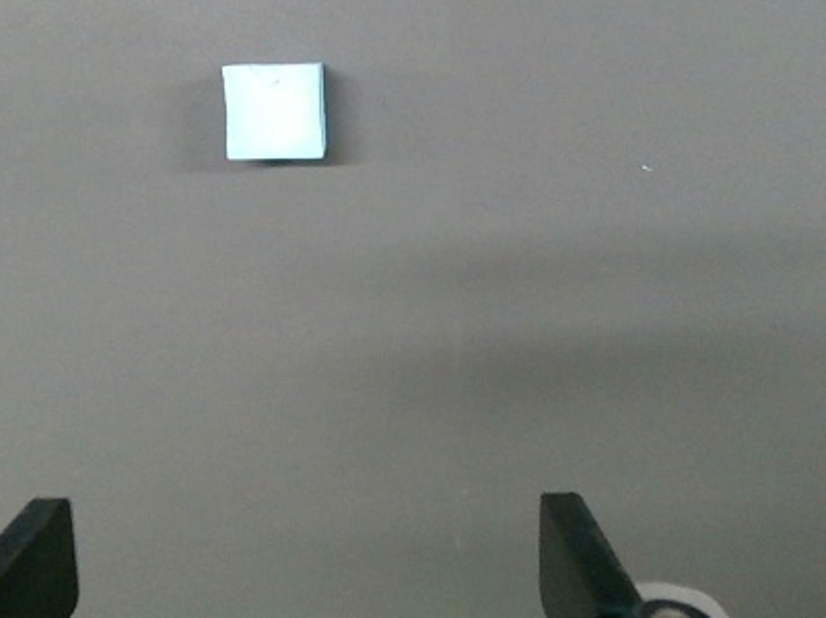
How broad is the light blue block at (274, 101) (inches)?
around 2.4 inches
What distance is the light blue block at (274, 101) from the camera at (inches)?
around 19.8 inches
